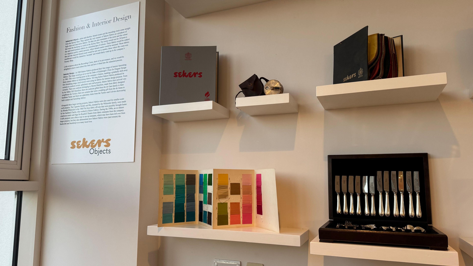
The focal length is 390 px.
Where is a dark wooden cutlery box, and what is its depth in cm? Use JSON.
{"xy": [378, 220], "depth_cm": 165.2}
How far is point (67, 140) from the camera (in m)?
2.186
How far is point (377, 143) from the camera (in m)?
1.747
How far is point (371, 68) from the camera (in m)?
1.642
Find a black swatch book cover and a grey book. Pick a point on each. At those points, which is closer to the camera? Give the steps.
Black swatch book cover: at (368, 57), depth ~ 165.7 cm
Grey book: at (188, 74), depth ~ 200.2 cm
Compare the depths: 165.7 < 200.2
Answer: black swatch book cover
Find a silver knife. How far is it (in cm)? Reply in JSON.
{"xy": [417, 195], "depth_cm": 161.5}
